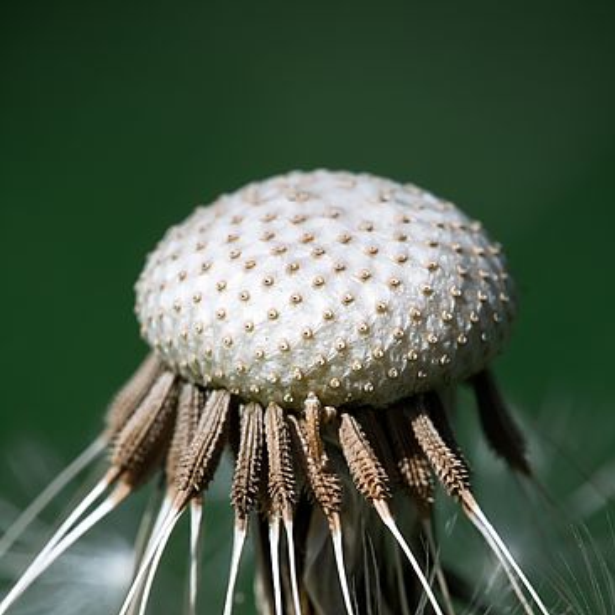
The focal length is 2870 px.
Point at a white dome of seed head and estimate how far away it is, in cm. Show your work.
Pixel: (325, 293)
Opposite edges: (136, 293), (509, 289)
Apparent size = √((509 - 136)² + (293 - 289)²) = 373 px
True size ≈ 1.2 cm
Depth = focal length × true size / apparent size = 2870 × 1.2 / 373 = 9.2 cm
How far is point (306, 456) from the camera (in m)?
0.090
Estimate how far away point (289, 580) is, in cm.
9.3
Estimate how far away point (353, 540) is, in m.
0.093
